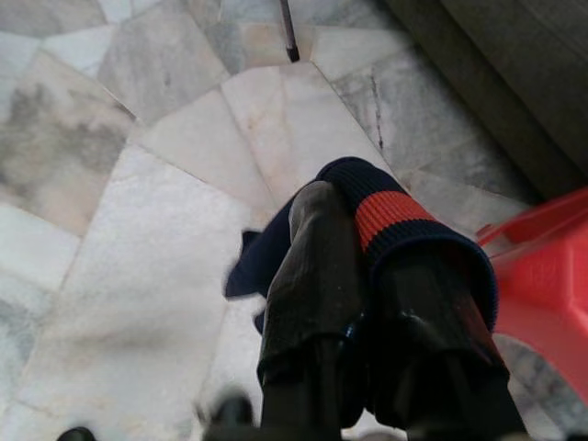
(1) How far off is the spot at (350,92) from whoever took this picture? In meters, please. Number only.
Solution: 0.880
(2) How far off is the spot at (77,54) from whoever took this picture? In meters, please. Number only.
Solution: 0.910
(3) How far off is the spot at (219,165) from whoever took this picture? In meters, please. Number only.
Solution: 0.806
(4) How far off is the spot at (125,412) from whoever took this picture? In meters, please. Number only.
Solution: 0.635
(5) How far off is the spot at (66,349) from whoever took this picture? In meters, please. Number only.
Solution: 0.670
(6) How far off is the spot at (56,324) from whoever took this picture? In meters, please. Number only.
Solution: 0.685
